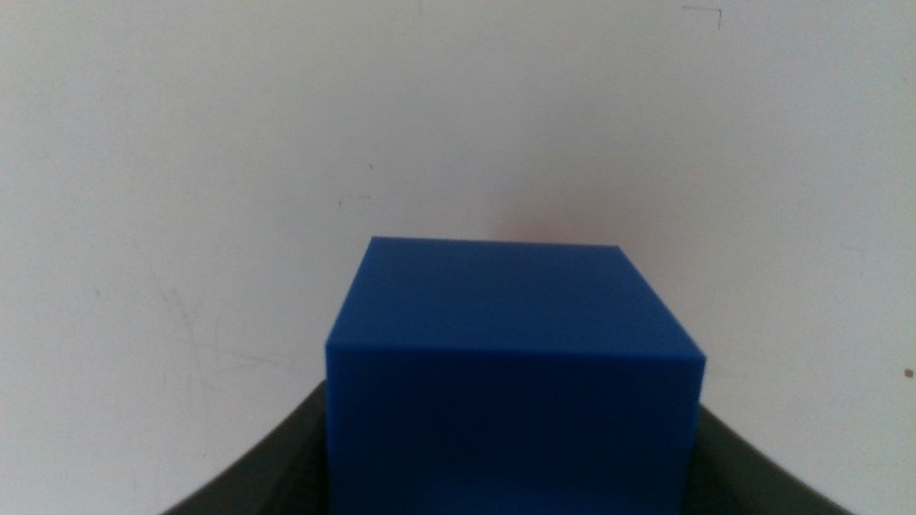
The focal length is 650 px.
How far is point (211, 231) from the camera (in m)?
0.255
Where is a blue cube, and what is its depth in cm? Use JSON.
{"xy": [517, 362], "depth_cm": 9.8}
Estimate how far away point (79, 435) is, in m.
0.269
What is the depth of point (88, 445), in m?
0.269
